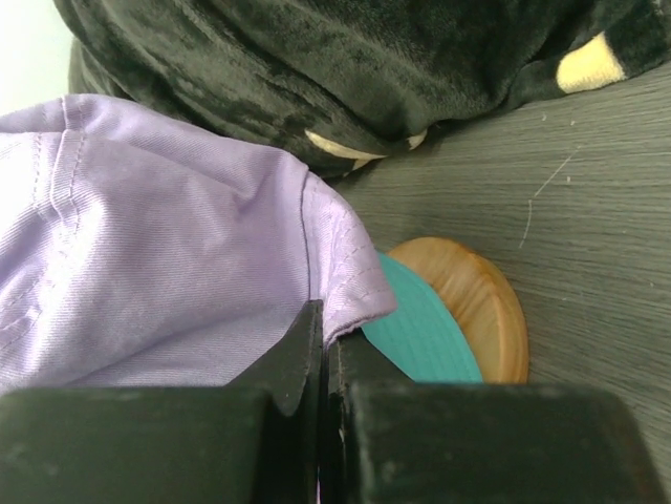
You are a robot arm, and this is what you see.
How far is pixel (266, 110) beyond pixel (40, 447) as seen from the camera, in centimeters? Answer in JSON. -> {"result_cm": 27.8}
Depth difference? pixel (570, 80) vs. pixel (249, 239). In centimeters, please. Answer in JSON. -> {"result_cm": 9.6}
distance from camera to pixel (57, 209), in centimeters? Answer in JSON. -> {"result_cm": 12.7}
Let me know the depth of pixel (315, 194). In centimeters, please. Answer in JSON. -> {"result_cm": 15.7}
